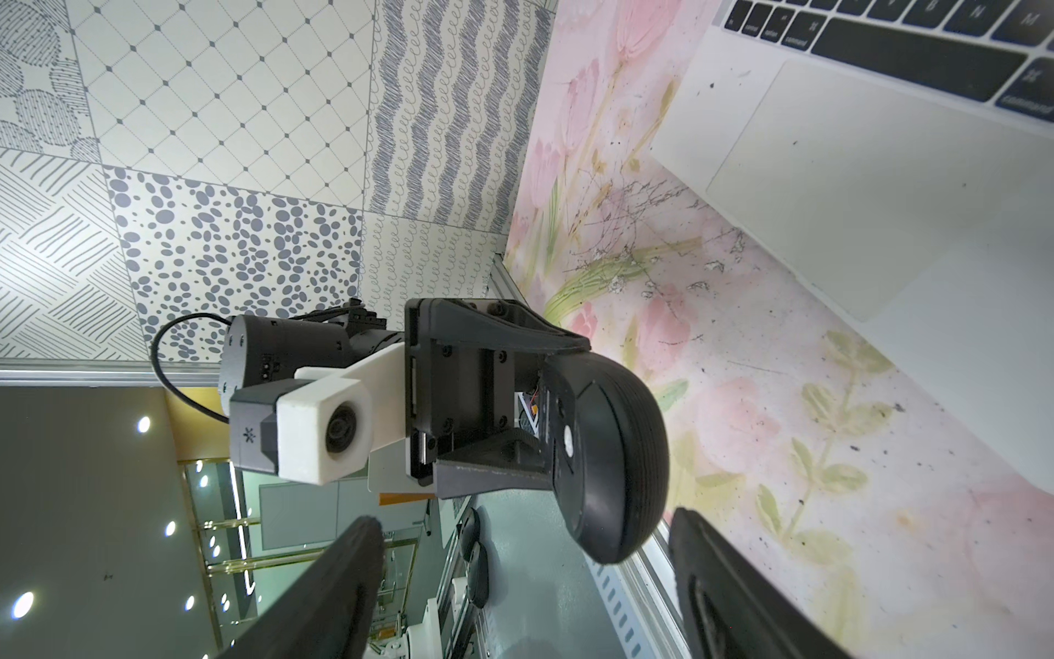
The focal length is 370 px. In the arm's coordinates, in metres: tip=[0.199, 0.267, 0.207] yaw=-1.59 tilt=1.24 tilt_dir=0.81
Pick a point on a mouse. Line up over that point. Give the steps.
Mouse: at (616, 444)
Spot straight below the gripper: (609, 521)
Error right in the image ≈ 0.006 m
Error up in the image ≈ 0.021 m
Image right, in the arm's axes = (cos(yaw), sin(yaw)) = (cos(-1.59), sin(-1.59)) = (-0.019, -1.000)
Image up, in the arm's axes = (-sin(yaw), cos(yaw)) = (1.000, -0.019)
Move = error right × image right + error up × image up = 0.006 × (-0.019, -1.000) + 0.021 × (1.000, -0.019) = (0.021, -0.006) m
Target = tip + move = (0.199, 0.267) + (0.021, -0.006) = (0.220, 0.261) m
Distance to move = √(0.021² + (-0.006)²) = 0.022 m
Already lined up (within 0.02 m)? 0.022 ≥ 0.02, so no
